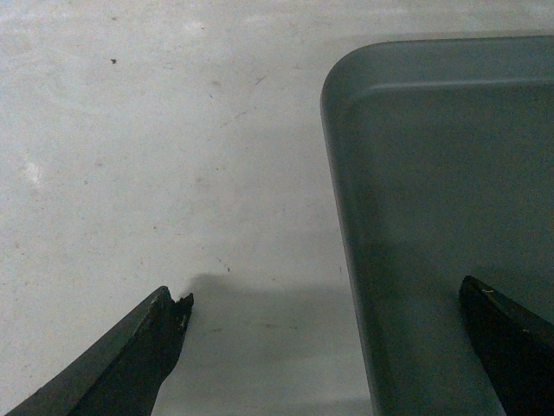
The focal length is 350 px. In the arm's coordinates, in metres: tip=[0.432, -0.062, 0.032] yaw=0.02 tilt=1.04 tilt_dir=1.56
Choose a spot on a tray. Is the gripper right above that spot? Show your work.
Tray: at (439, 126)
Going straight down, the gripper lands at: (311, 297)
Gap right in the picture ≈ 0.056 m
Gap up in the picture ≈ 0.069 m
Picture right, in the arm's axes = (cos(yaw), sin(yaw)) = (cos(0.02), sin(0.02)) = (1.000, 0.020)
Picture up, in the arm's axes = (-sin(yaw), cos(yaw)) = (-0.020, 1.000)
Move = gap right * picture right + gap up * picture up = 0.056 * (1.000, 0.020) + 0.069 * (-0.020, 1.000) = (0.055, 0.070) m
Goal = tip + move = (0.432, -0.062) + (0.055, 0.070) = (0.487, 0.008) m
Length of the move = sqrt(0.055^2 + 0.070^2) = 0.089 m
Lined up (within 0.02 m)? 0.089 >= 0.02, so no
